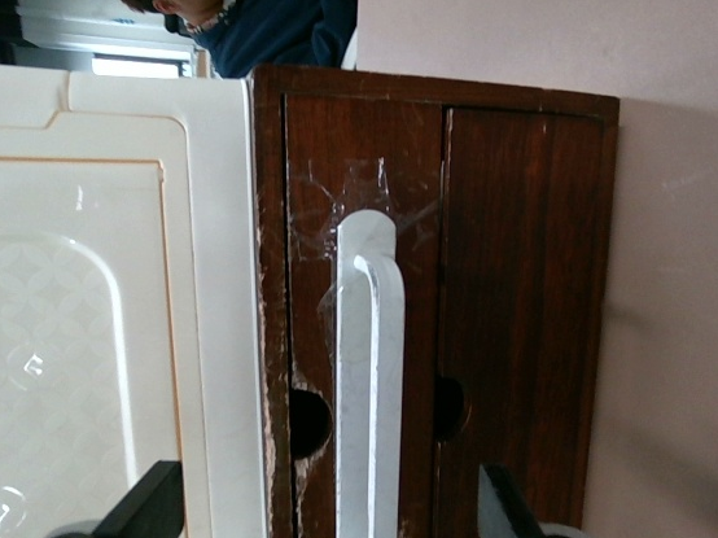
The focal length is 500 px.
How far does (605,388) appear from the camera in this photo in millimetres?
311

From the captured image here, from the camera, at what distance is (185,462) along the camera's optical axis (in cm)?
24.9

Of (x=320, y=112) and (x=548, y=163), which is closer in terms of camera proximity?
(x=320, y=112)

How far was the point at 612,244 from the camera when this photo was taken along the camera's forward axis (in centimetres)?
30.0

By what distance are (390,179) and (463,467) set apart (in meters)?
0.174

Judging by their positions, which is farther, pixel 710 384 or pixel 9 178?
pixel 710 384

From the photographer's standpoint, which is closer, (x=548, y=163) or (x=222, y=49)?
(x=548, y=163)

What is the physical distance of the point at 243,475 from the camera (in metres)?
0.259

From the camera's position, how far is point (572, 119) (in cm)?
27.7

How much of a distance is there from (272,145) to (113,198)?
7.3cm

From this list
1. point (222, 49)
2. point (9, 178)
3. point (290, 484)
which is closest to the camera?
point (9, 178)

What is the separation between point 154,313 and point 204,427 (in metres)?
0.063

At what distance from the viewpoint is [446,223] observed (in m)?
0.263

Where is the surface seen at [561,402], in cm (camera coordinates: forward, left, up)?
(30.9, -12.7, -8.3)

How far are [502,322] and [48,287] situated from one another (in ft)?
0.746

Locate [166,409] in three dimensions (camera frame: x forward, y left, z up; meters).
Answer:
(0.243, 0.094, -0.068)

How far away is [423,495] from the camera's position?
0.950 feet

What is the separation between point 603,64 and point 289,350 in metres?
0.248

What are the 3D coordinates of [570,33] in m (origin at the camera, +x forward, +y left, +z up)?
(0.325, -0.136, 0.152)

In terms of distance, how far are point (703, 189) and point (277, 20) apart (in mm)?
1198

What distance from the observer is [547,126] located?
0.272 m

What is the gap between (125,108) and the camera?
21.7cm

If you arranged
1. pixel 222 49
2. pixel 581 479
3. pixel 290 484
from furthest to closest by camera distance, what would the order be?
pixel 222 49
pixel 581 479
pixel 290 484
